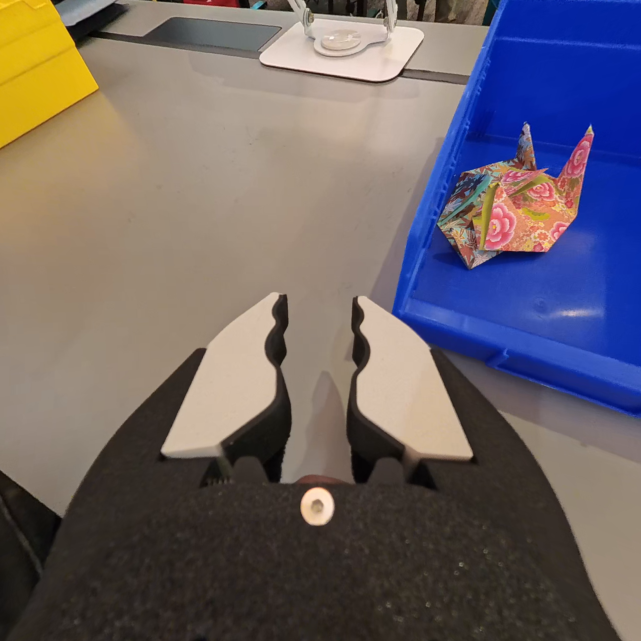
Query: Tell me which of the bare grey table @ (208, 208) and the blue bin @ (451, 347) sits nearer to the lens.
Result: the blue bin
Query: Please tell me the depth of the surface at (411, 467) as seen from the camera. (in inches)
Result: ~2.5 inches
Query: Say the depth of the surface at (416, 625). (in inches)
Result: ~1.5 inches
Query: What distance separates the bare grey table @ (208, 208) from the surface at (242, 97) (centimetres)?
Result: ~21.8 centimetres
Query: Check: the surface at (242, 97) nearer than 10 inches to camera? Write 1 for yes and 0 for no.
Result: 0
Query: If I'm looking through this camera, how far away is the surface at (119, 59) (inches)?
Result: ~18.5 inches
